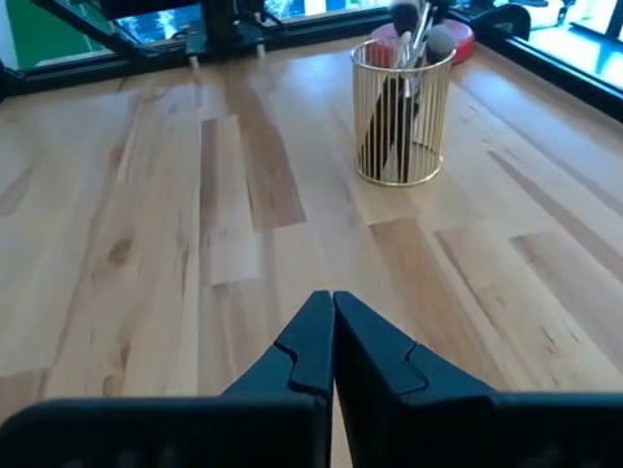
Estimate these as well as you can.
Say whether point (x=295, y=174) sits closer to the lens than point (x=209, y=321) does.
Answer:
No.
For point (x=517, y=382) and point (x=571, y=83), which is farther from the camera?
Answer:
Point (x=571, y=83).
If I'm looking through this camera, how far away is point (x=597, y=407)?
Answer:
~36 mm.
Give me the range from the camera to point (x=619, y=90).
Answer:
~421 mm.
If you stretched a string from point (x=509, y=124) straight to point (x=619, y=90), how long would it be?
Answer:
~111 mm.
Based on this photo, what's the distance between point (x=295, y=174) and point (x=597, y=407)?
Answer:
~365 mm.
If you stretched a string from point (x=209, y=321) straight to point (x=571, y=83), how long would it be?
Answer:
~458 mm.
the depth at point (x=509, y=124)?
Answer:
~425 mm.
